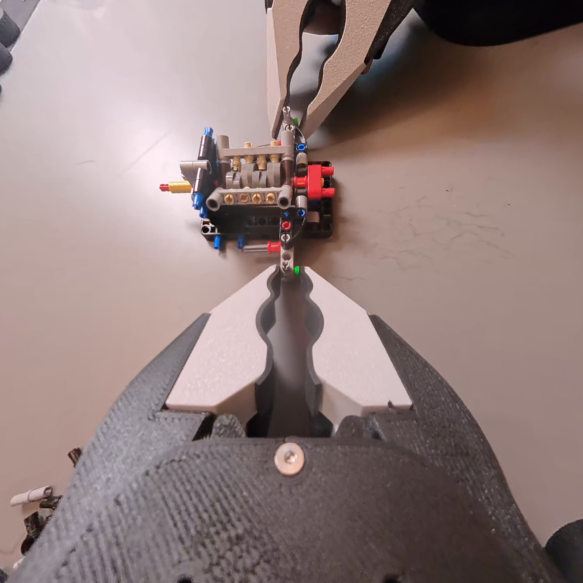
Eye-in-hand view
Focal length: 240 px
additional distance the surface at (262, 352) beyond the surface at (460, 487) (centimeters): 2.9
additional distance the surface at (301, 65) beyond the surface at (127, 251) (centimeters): 4.7
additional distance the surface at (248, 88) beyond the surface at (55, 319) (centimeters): 5.5
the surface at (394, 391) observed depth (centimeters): 6.8
